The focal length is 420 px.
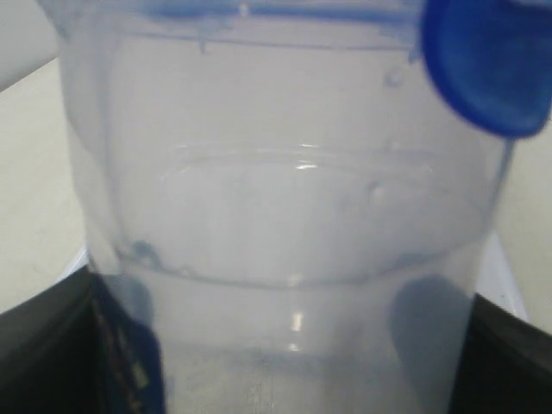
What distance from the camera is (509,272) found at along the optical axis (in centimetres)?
31.4
